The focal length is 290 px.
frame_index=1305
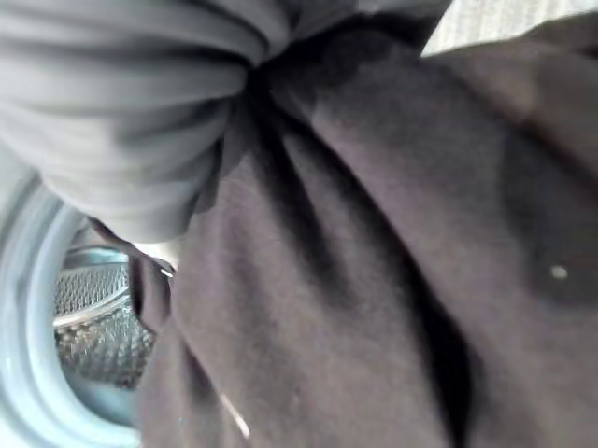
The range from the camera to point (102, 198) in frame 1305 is 2.7 inches.
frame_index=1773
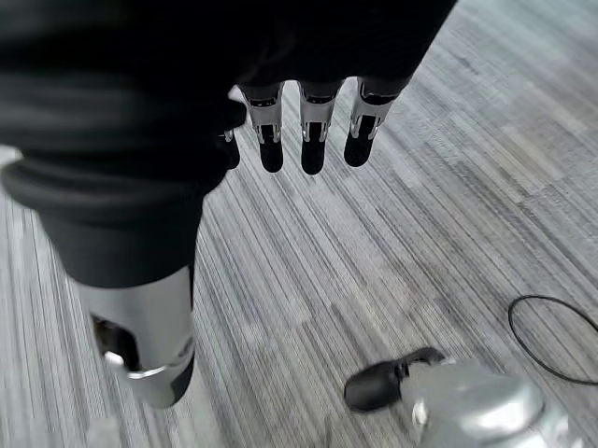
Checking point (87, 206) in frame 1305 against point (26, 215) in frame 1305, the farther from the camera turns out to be point (26, 215) in frame 1305.
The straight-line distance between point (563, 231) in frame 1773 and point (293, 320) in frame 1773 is 20.6 inches.
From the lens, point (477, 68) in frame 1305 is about 2.1 inches away.
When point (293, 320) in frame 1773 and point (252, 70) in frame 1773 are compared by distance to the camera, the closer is point (252, 70) in frame 1773.
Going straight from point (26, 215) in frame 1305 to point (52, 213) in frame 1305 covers 0.6 inches.
